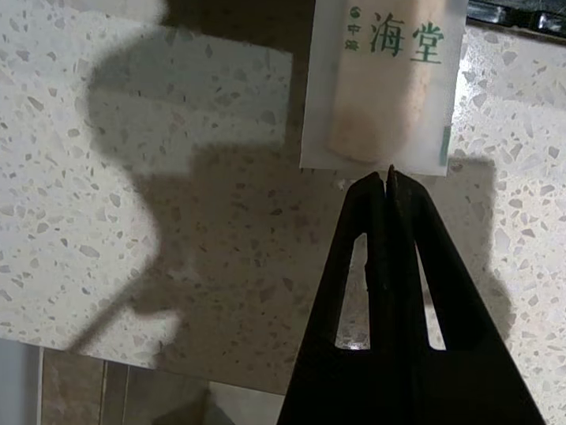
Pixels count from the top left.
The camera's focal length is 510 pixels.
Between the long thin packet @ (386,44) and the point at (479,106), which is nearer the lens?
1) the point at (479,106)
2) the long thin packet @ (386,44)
2)
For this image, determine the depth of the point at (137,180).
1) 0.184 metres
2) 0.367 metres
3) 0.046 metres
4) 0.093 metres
1)
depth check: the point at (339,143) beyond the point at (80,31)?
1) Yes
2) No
2)
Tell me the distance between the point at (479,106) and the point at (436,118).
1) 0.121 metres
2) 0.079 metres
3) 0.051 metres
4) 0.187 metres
3)
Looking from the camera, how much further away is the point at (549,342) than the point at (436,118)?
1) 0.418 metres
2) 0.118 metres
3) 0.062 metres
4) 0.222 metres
3)
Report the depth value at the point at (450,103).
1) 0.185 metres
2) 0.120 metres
2)
